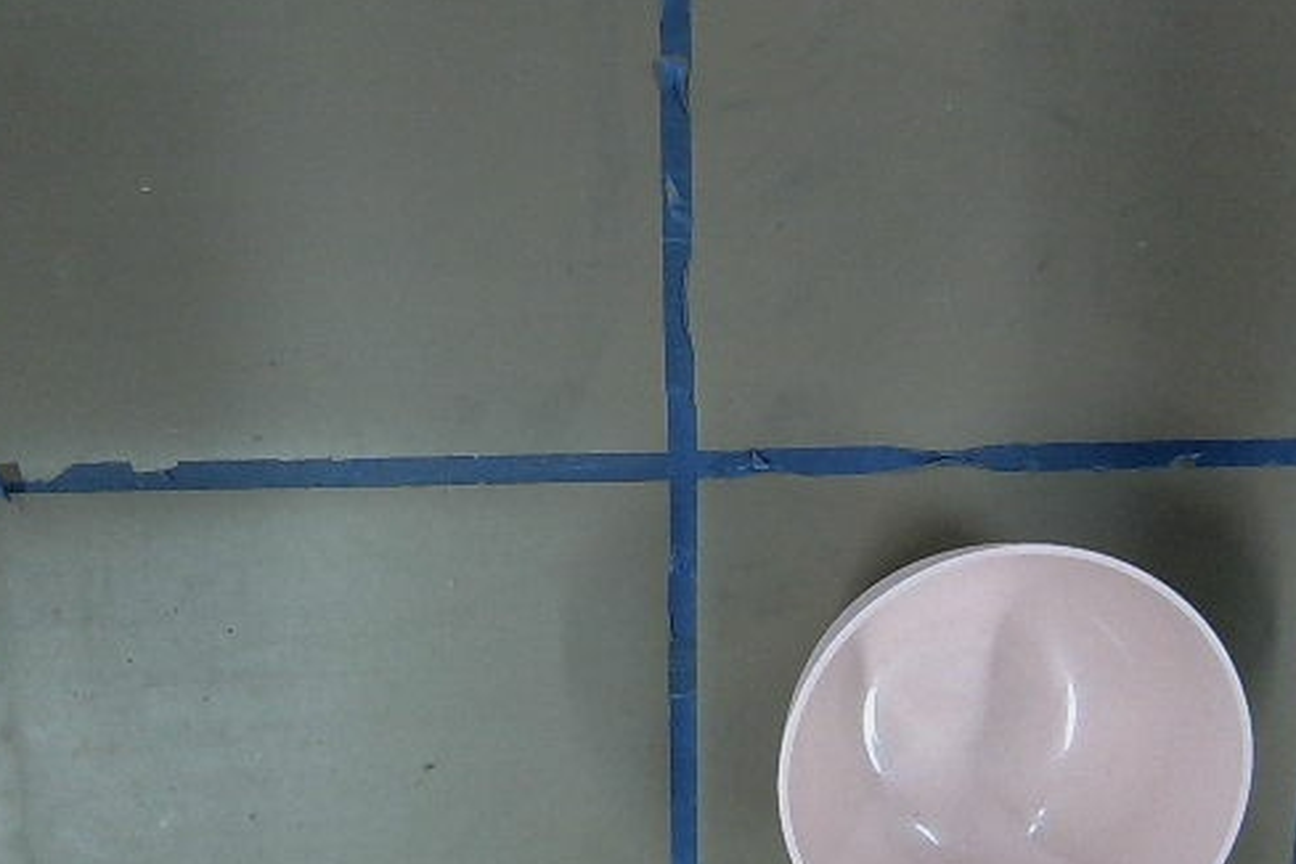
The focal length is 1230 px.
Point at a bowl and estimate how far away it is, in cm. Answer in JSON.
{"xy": [1013, 767], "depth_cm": 44.5}
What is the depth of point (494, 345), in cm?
41.2
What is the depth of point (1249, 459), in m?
0.431
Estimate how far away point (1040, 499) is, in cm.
43.3
